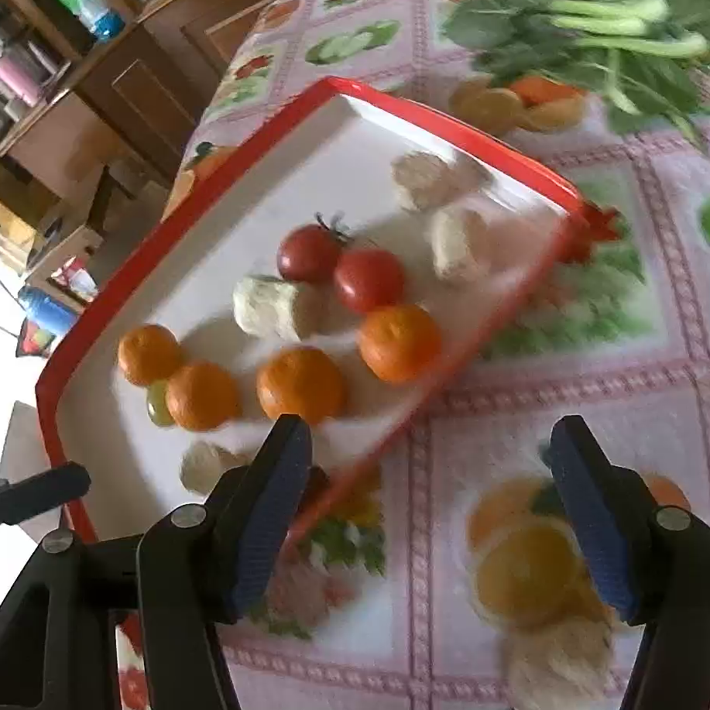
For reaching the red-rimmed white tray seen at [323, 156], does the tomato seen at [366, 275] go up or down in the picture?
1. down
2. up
2.
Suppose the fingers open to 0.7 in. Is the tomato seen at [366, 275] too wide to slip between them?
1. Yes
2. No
1.
